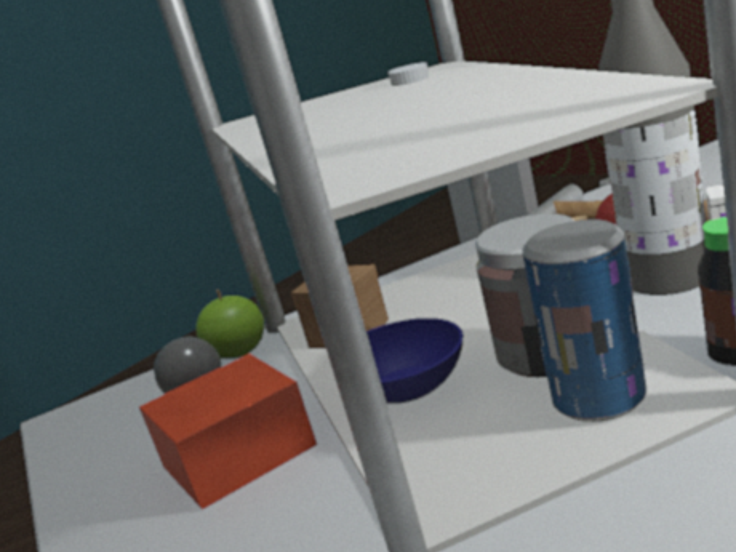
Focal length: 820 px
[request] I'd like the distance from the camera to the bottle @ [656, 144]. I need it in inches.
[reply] 25.2 in
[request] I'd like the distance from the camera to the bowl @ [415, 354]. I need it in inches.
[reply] 26.5 in
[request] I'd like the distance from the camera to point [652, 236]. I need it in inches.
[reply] 26.5 in
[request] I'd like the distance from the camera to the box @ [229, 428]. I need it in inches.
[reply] 22.6 in
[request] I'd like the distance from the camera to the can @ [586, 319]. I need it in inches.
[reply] 19.7 in
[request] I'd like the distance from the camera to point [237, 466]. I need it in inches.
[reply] 22.9 in
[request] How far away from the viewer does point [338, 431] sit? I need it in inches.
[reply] 24.1 in
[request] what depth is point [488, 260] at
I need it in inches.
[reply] 23.1 in
